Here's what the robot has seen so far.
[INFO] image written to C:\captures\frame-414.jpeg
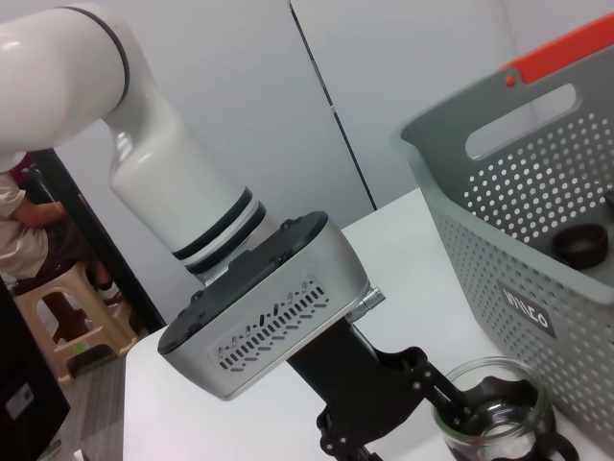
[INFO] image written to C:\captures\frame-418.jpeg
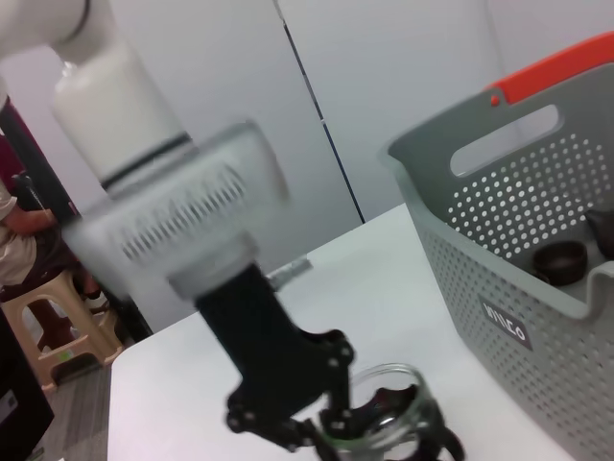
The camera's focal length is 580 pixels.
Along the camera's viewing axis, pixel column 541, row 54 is 29.5 inches out.
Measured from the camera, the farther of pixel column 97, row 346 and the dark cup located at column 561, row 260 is pixel column 97, row 346.
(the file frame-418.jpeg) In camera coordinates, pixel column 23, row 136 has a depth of 44.6 inches.
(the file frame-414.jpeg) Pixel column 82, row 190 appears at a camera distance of 32.7 inches.
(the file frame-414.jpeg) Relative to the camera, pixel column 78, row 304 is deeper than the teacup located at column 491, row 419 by 89.1 inches.
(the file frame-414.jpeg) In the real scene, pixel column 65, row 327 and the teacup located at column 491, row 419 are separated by 101.6 inches, point to point.
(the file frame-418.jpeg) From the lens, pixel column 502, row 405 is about 17.8 inches away.
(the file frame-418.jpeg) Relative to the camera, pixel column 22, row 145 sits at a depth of 44.8 inches.
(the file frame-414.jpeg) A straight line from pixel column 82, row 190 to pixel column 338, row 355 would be 24.3 inches long.
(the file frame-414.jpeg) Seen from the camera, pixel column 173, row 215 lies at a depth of 13.2 inches.
